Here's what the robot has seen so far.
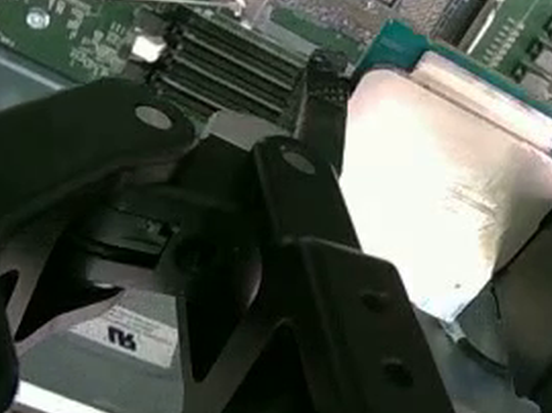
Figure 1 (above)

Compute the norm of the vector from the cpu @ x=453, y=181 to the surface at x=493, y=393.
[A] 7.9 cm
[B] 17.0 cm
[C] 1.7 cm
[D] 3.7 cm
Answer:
B
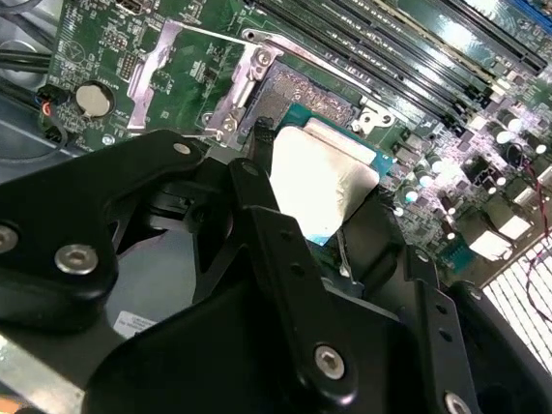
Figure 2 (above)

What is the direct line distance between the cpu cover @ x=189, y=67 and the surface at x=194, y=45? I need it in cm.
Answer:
1.3 cm.
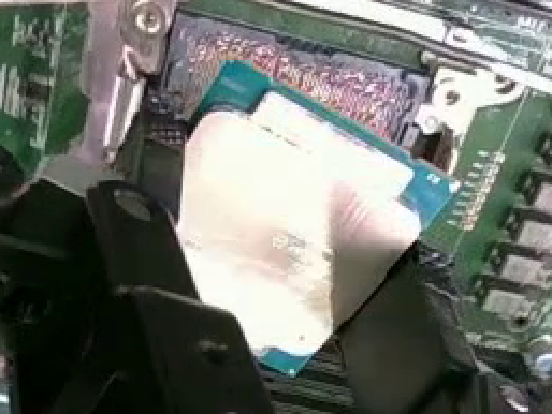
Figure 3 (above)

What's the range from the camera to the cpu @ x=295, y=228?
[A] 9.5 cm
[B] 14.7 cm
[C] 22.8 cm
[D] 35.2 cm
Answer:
B
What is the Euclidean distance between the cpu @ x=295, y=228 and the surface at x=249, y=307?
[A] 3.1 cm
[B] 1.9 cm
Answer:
B
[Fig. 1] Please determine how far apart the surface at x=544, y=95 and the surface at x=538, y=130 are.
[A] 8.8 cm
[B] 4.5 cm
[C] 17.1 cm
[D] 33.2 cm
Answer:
C
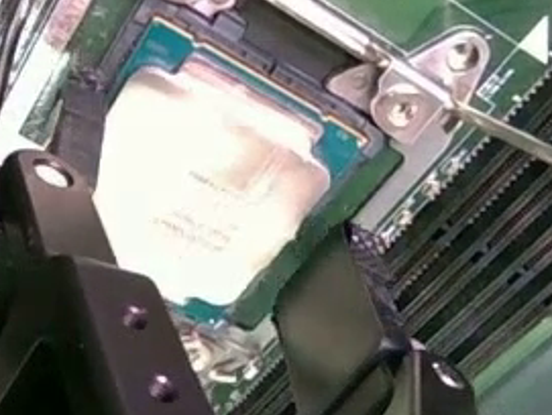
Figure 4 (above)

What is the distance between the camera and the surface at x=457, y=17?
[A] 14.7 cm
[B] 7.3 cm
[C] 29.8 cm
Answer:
A
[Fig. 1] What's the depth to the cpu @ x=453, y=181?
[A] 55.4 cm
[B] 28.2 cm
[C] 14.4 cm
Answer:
C
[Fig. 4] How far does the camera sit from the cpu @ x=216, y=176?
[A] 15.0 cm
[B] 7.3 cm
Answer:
A
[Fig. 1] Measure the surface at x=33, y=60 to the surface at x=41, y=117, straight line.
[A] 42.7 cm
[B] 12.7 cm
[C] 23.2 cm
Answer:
C
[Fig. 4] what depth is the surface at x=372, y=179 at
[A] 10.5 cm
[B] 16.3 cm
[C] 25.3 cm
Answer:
B
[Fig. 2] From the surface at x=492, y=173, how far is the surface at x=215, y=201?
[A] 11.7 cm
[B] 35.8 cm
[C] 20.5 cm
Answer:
C
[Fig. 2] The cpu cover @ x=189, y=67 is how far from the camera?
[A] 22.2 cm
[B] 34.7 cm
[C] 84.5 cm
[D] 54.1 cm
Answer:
A
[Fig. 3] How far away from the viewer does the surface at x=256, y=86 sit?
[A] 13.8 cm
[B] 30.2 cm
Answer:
A
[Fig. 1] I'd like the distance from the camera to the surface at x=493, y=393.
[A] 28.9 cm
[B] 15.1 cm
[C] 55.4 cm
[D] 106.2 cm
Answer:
A
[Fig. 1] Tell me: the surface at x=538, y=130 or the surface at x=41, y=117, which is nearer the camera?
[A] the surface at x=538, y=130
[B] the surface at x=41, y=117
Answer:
B
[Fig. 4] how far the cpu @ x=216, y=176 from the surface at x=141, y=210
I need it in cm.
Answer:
1.6 cm.
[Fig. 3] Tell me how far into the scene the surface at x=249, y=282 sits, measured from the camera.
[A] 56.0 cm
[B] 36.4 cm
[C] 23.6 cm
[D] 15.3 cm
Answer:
D
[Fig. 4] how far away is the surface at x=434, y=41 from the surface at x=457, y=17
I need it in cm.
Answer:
0.5 cm.
